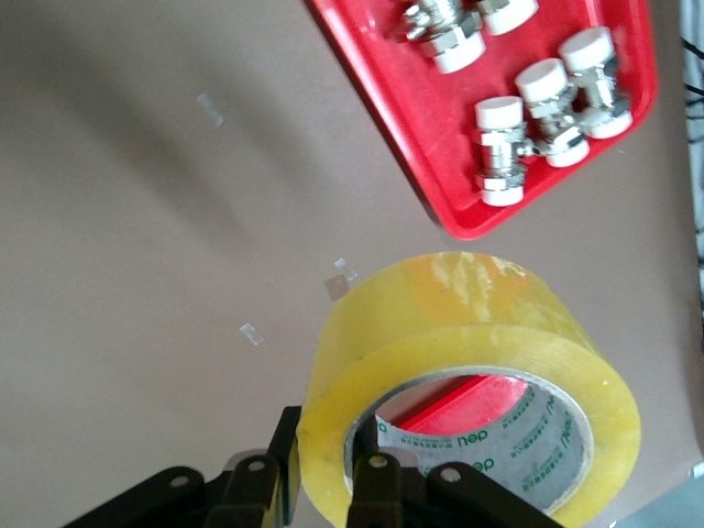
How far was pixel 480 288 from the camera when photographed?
0.132 m

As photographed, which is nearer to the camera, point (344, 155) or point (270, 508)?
point (270, 508)

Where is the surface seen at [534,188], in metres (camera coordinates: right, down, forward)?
(0.194, -0.087, 0.461)

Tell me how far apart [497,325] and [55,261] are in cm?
42.1

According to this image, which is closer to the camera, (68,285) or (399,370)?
(399,370)

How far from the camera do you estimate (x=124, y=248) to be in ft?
1.319

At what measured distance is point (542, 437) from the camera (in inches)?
6.48

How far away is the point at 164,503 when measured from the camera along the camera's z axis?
100mm

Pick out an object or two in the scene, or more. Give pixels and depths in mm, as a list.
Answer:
- tape [462, 319]: 117 mm

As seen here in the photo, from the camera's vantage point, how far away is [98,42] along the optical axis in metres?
0.320

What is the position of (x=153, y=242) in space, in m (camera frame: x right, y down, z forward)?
(-0.194, -0.025, 0.407)

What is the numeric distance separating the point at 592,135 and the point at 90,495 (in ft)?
2.439

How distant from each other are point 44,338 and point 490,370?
0.466 m

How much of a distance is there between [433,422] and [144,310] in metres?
0.420

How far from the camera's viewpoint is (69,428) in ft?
1.600

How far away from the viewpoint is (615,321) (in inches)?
25.67

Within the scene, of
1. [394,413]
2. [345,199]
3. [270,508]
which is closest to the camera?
[270,508]

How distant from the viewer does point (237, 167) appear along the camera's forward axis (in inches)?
15.48
